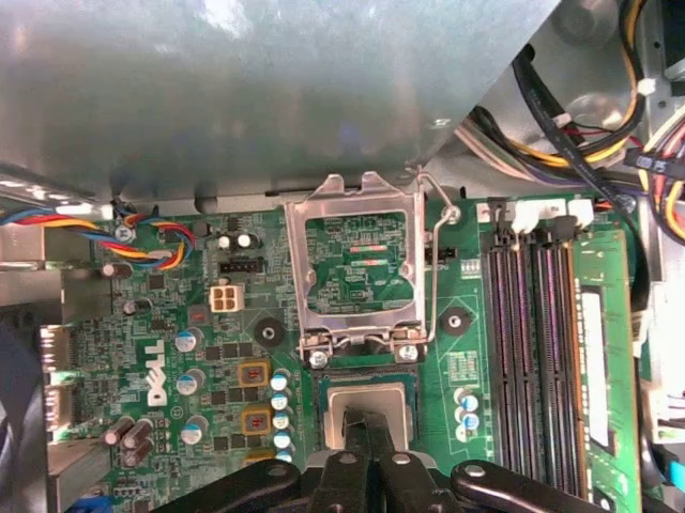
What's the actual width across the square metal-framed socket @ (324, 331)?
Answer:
4.8 cm.
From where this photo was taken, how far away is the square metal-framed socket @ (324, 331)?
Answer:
16.8 cm.
